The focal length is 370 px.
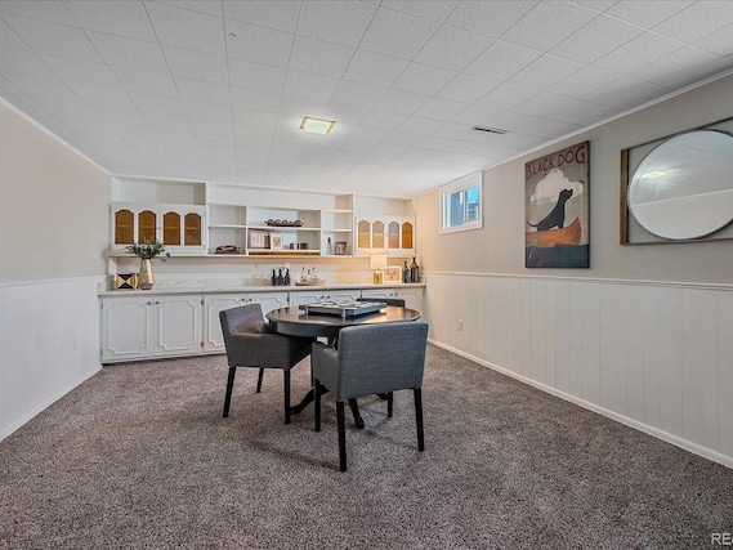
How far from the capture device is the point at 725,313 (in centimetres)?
207

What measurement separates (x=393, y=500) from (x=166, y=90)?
2738mm

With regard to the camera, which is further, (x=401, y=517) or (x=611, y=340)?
(x=611, y=340)

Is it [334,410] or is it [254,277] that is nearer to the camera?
[334,410]

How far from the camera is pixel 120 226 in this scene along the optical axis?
4.68 m

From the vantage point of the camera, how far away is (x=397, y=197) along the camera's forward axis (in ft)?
19.6

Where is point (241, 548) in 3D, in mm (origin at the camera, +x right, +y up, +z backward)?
(-496, -1092, -1516)

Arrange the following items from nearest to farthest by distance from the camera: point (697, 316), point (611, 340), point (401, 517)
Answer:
1. point (401, 517)
2. point (697, 316)
3. point (611, 340)

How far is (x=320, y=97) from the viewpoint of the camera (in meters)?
2.51

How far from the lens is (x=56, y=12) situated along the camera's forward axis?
1.70 meters

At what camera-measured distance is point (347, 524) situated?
1.63 meters

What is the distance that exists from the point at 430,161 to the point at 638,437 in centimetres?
300

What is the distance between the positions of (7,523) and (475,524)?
80.5 inches

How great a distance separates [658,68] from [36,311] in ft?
14.9

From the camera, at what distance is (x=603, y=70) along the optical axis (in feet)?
6.86

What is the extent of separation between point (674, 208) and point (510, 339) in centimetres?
191

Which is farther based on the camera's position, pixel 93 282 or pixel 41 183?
pixel 93 282

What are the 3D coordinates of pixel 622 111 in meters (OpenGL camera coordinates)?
(1.86, 1.19, -2.63)

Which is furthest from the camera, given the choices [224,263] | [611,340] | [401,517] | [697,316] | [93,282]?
[224,263]

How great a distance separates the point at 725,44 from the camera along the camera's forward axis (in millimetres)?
1811

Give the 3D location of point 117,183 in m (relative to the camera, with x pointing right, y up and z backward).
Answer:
(-3.11, 1.15, -4.84)

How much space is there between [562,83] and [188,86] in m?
2.32

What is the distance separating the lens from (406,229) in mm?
5887
